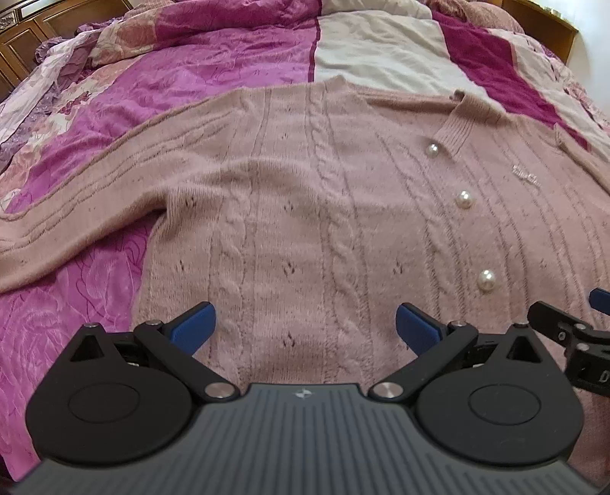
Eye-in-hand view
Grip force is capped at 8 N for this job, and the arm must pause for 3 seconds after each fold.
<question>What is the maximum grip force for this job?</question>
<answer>8 N</answer>
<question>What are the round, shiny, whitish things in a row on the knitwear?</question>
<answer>Pearl-like buttons</answer>
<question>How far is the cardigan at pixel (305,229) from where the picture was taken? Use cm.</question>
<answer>18.9</answer>
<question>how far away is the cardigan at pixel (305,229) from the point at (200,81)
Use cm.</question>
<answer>32.6</answer>
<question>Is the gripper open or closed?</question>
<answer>Open</answer>
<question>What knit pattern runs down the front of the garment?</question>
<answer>Vertical cable-knit braids</answer>
